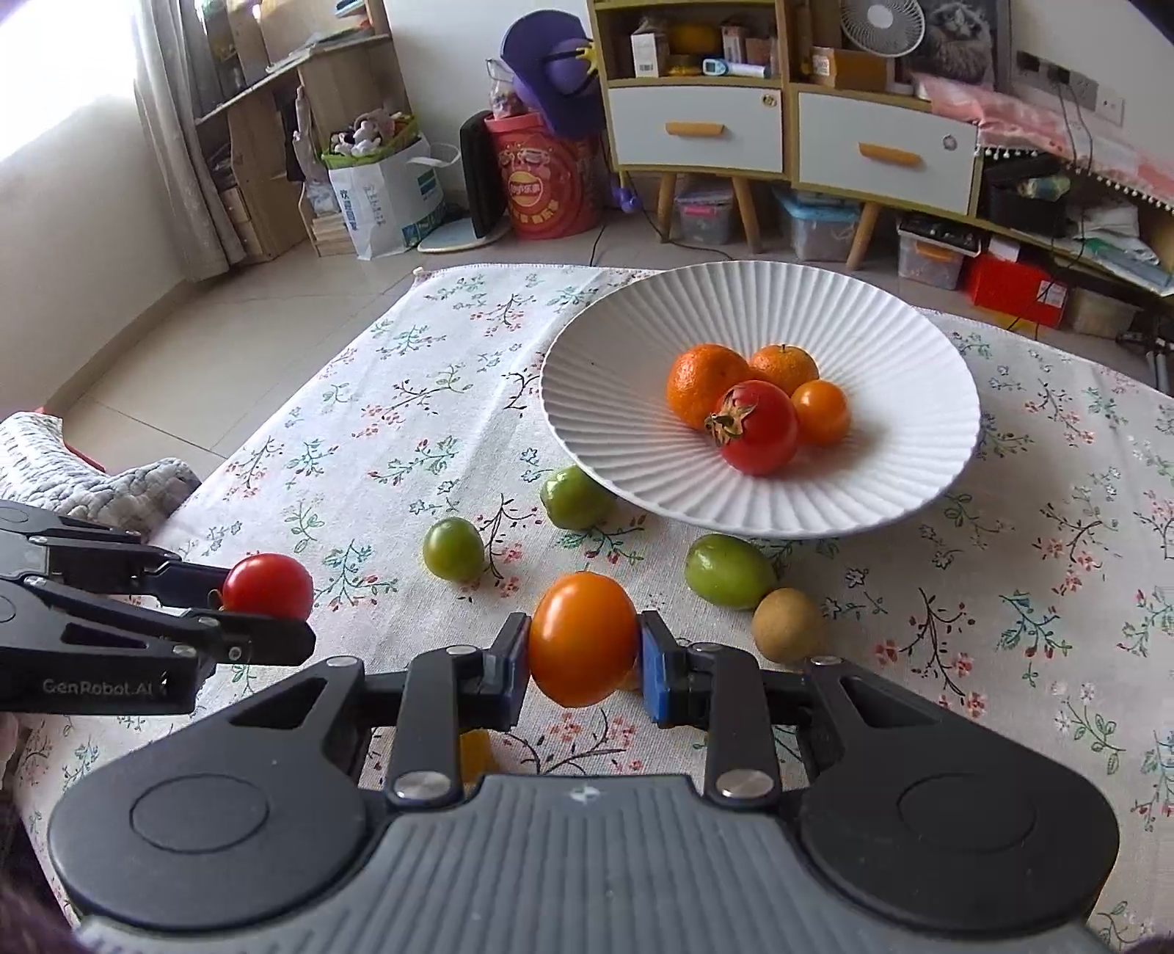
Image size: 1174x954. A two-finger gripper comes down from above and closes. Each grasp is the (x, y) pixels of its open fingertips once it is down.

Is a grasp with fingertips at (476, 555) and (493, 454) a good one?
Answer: No

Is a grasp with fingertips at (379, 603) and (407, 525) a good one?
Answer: No

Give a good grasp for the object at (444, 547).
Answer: [[411, 587], [506, 534]]

